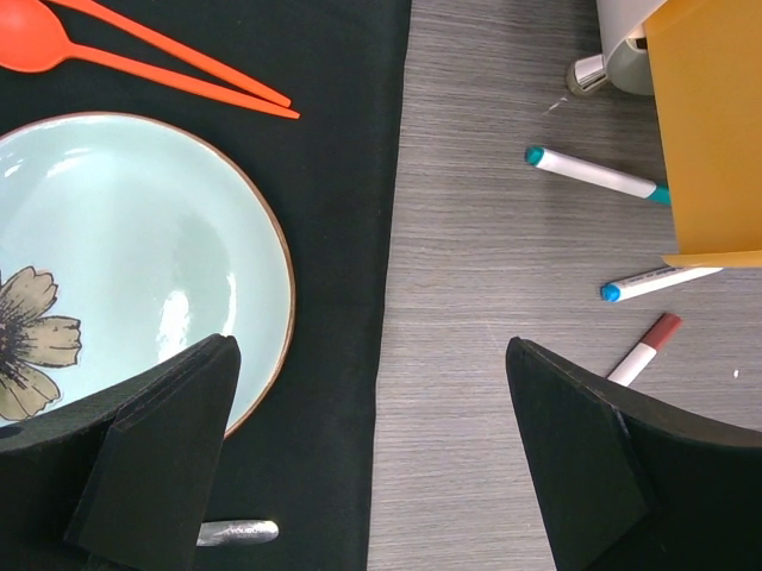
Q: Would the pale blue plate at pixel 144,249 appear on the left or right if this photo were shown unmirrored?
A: Left
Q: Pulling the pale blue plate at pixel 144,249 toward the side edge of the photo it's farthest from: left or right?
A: Right
